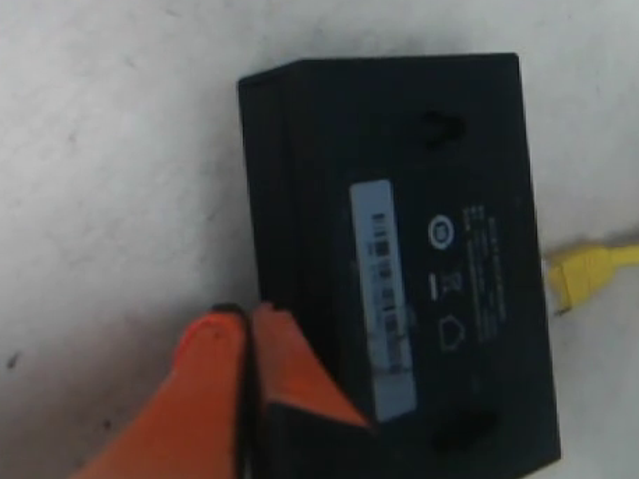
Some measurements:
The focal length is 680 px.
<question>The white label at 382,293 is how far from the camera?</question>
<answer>11.9 cm</answer>
